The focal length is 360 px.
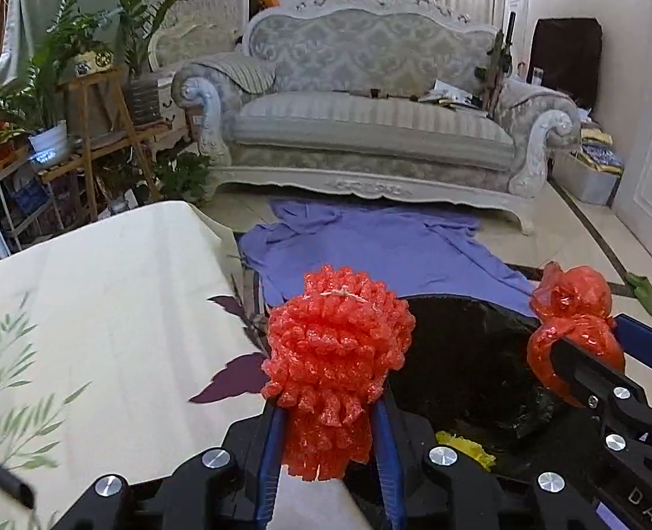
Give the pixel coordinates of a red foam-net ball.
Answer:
[338,334]

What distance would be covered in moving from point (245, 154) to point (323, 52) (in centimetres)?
82.4

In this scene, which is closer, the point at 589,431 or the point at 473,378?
the point at 589,431

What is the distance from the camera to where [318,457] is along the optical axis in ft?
0.339

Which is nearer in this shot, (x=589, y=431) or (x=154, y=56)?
(x=589, y=431)

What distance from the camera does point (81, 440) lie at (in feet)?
0.472

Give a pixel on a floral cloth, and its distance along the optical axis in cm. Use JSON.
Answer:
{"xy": [117, 287], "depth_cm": 24.7}

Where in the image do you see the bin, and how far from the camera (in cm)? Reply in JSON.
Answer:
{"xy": [471, 352], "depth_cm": 34.6}

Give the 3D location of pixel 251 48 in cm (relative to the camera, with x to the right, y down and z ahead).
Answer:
(-45.9, -136.4, 194.4)

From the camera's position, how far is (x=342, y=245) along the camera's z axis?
1.397 metres

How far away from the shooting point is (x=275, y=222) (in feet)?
5.118

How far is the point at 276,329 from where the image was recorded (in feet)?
0.362

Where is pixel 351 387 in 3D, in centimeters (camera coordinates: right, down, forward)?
(0.7, 3.5, 9.9)

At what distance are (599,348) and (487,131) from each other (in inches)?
59.16

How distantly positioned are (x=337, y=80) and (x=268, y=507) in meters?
2.120

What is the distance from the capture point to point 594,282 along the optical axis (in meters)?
0.148

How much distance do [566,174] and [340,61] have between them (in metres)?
1.751

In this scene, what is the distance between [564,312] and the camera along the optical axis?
151 millimetres

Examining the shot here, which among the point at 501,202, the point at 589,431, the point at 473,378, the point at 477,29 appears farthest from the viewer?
the point at 477,29

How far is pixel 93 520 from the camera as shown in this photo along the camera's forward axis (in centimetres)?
4.7
